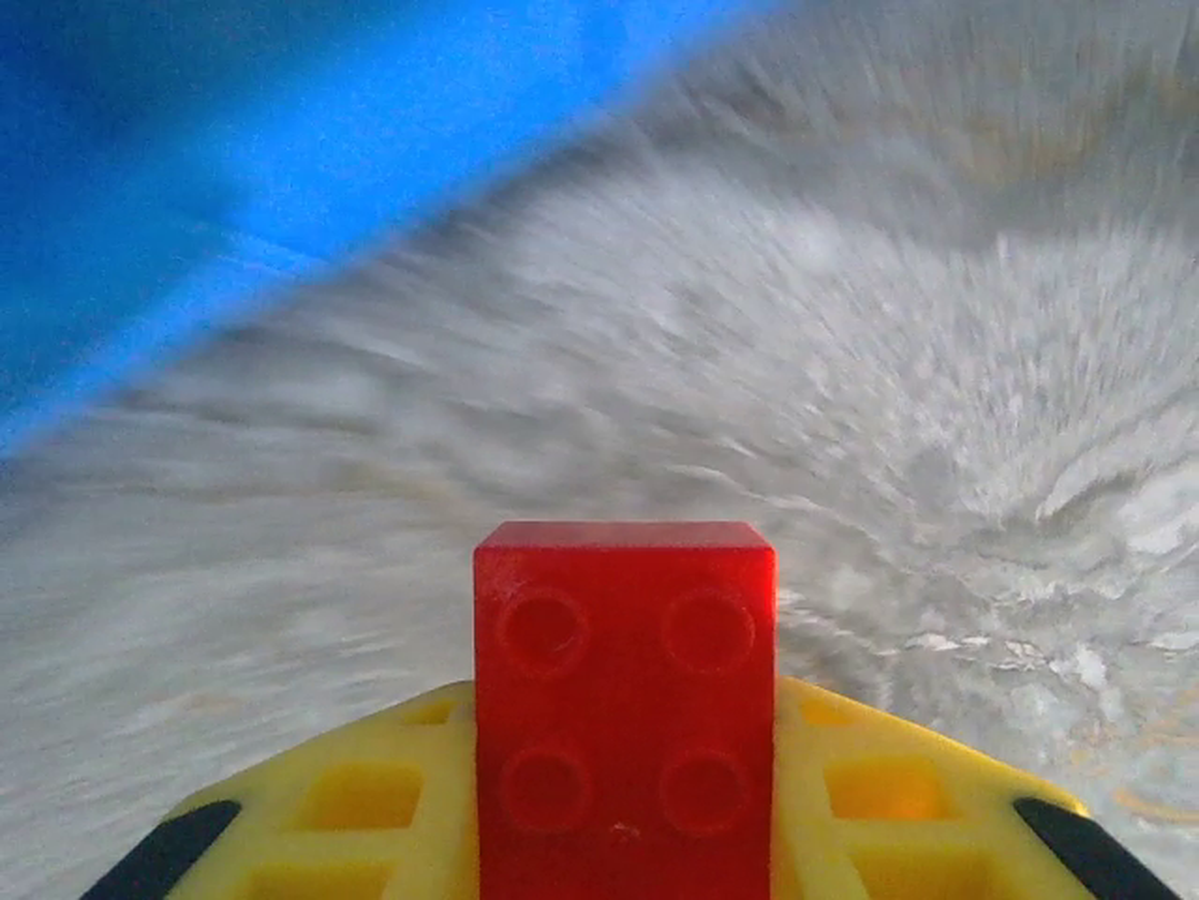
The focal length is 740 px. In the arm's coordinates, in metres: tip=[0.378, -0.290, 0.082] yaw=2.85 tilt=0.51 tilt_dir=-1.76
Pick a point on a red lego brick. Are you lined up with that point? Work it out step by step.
Red lego brick: at (626, 636)
Spot straight below the gripper: (619, 727)
Offset right in the picture: about 0.002 m
Offset up in the picture: about 0.015 m
Picture right, in the arm's axes = (cos(yaw), sin(yaw)) = (cos(2.85), sin(2.85)) = (-0.958, 0.287)
Picture up, in the arm's axes = (-sin(yaw), cos(yaw)) = (-0.287, -0.958)
Move = offset right * picture right + offset up * picture up = 0.002 * (-0.958, 0.287) + 0.015 * (-0.287, -0.958) = (-0.006, -0.014) m
Goal = tip + move = (0.378, -0.290) + (-0.006, -0.014) = (0.372, -0.304) m
Distance to move = sqrt((-0.006)^2 + (-0.014)^2) = 0.015 m
Lined up (within 0.02 m)? 0.015 < 0.02, so yes
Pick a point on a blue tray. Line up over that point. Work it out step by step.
Blue tray: at (201, 150)
Spot straight below the gripper: (619, 727)
Offset right in the picture: about -0.096 m
Offset up in the picture: about 0.106 m
Picture right, in the arm's axes = (cos(yaw), sin(yaw)) = (cos(2.85), sin(2.85)) = (-0.958, 0.287)
Picture up, in the arm's axes = (-sin(yaw), cos(yaw)) = (-0.287, -0.958)
Move = offset right * picture right + offset up * picture up = -0.096 * (-0.958, 0.287) + 0.106 * (-0.287, -0.958) = (0.062, -0.129) m
Goal = tip + move = (0.378, -0.290) + (0.062, -0.129) = (0.440, -0.419) m
Distance to move = sqrt(0.062^2 + (-0.129)^2) = 0.143 m
Already lined up (within 0.02 m)? 0.143 >= 0.02, so no
